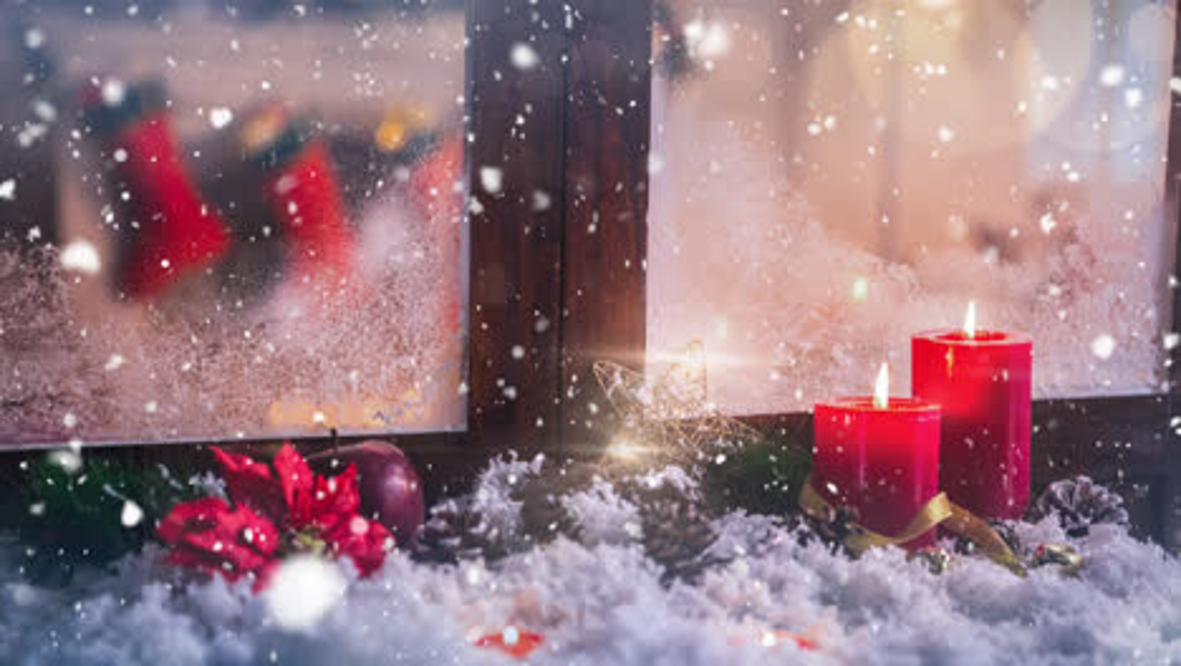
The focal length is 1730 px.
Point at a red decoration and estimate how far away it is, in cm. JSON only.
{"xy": [273, 520], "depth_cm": 92.1}
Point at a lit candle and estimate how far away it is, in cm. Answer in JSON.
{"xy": [980, 412], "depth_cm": 106.2}
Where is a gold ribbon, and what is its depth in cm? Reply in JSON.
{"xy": [919, 525], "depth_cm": 101.0}
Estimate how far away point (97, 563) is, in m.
0.926
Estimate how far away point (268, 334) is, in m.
1.134
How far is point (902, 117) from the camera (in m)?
1.317
